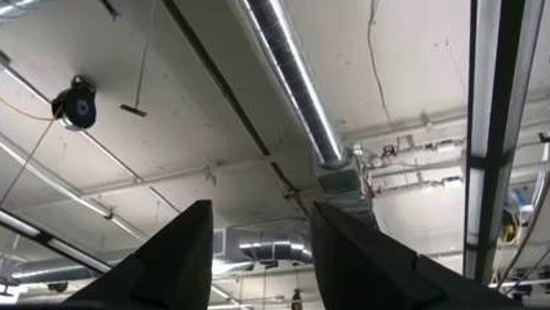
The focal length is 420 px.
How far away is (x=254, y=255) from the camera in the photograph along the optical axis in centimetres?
382.2

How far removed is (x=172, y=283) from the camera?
2.47 inches

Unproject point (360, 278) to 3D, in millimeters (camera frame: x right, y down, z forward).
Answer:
(15, 22, 79)

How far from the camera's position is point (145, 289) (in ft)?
0.197

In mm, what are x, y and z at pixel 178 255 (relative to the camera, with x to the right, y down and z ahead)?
(-17, 18, 73)

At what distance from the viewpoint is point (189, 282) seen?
0.229 feet

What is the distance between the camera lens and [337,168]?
300.9 centimetres

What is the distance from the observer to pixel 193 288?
0.243ft

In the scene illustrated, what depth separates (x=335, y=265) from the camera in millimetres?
91

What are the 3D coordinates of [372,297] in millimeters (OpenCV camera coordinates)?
(16, 24, 75)

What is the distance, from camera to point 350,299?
84mm

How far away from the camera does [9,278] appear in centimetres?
405.4
